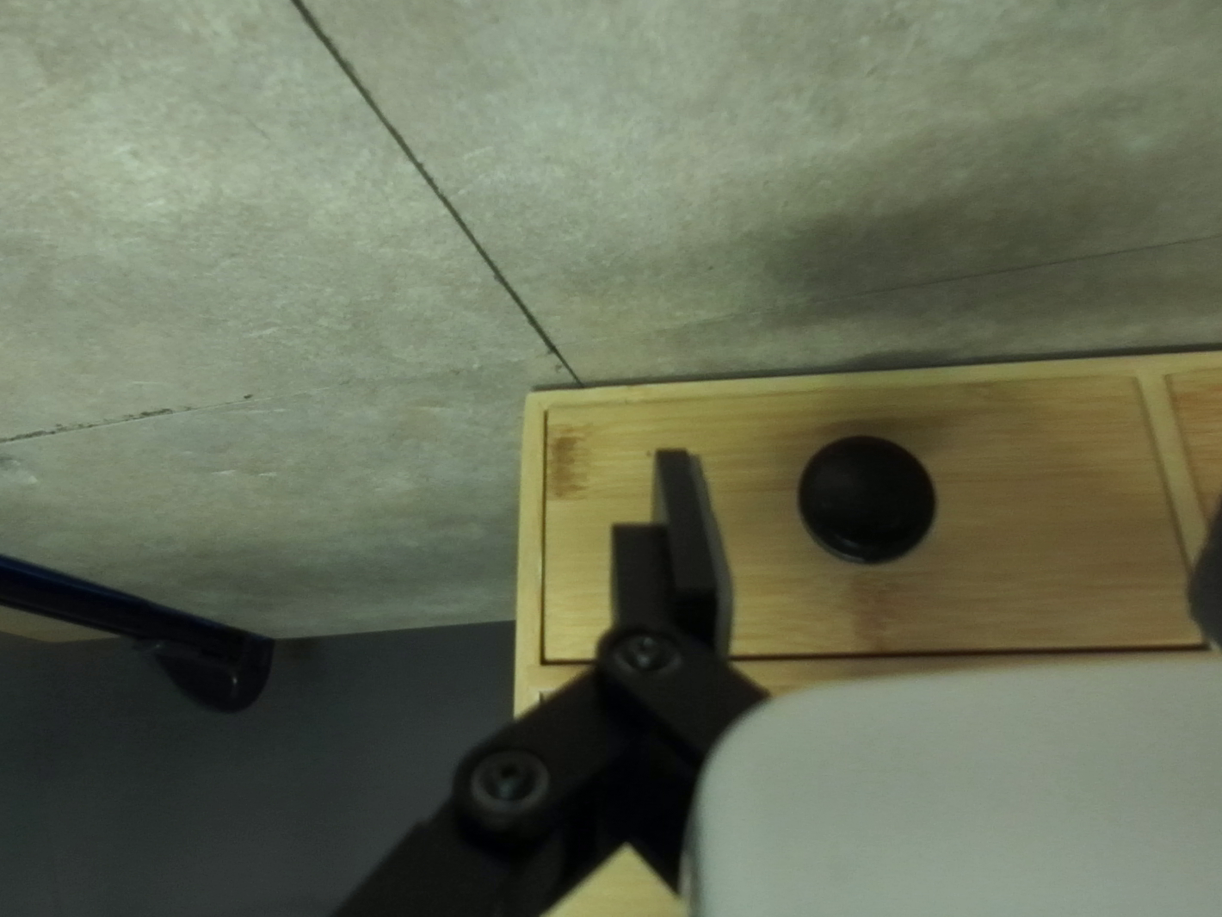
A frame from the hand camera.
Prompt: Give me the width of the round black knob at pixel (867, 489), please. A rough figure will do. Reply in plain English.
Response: About 3 cm, judging by the image.

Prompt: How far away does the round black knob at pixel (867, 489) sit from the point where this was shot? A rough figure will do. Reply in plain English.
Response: I'd say 21 cm.

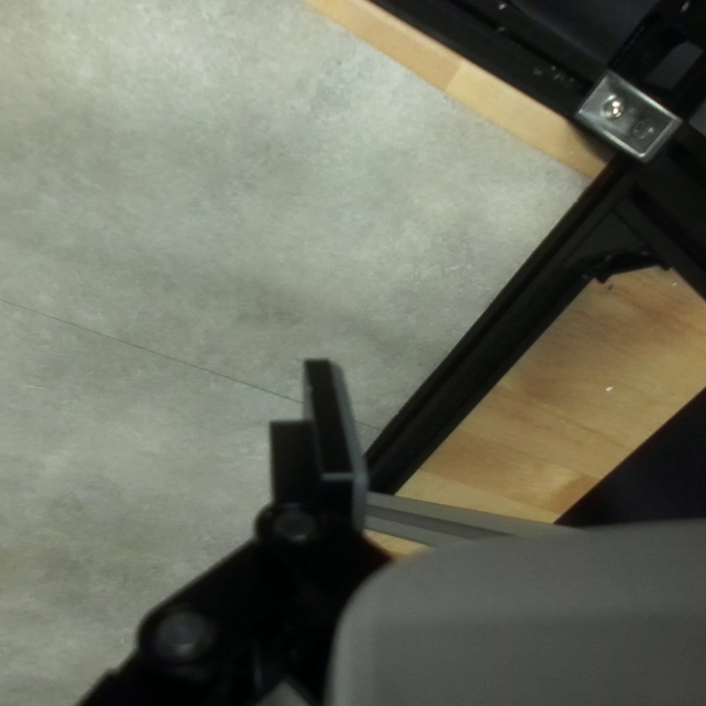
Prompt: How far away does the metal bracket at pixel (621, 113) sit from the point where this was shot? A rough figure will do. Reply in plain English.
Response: I'd say 29 cm.

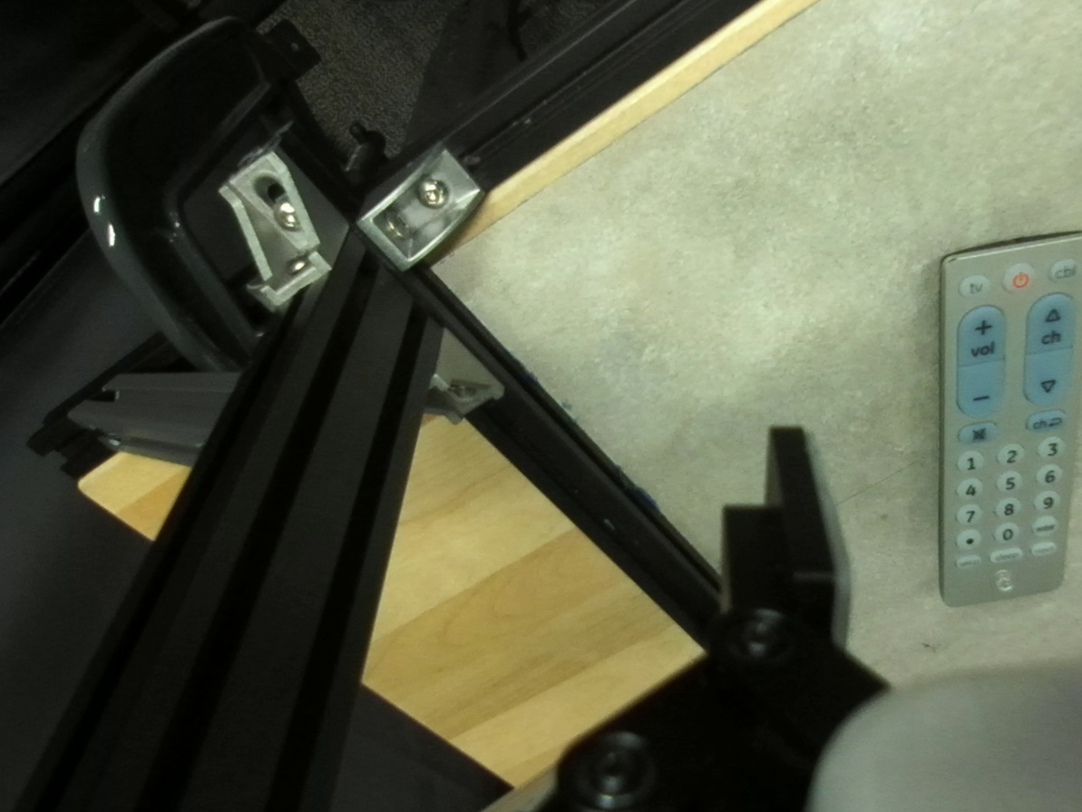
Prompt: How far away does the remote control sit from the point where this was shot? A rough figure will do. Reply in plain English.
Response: I'd say 31 cm.

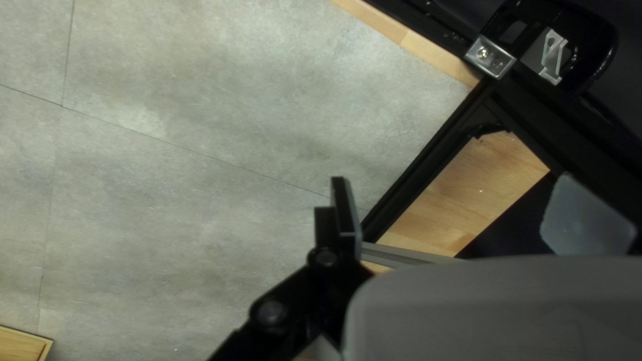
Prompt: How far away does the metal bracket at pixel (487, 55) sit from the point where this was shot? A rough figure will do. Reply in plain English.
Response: I'd say 29 cm.

